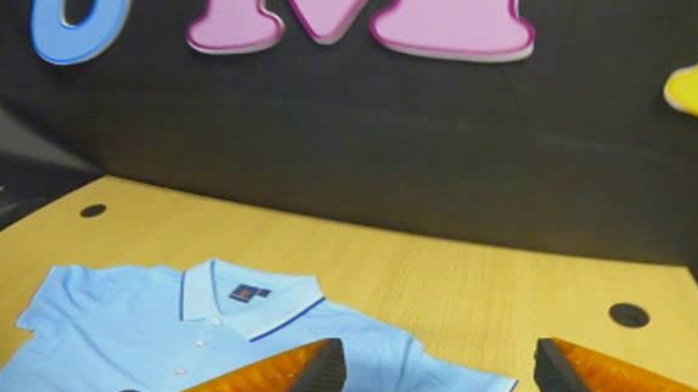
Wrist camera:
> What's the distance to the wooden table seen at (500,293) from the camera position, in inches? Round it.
19 in
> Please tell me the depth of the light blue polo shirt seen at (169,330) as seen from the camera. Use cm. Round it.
39 cm
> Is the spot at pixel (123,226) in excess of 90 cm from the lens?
no
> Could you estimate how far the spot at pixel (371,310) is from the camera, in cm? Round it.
45 cm
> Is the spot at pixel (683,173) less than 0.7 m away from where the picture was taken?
yes
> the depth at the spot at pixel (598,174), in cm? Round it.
42 cm
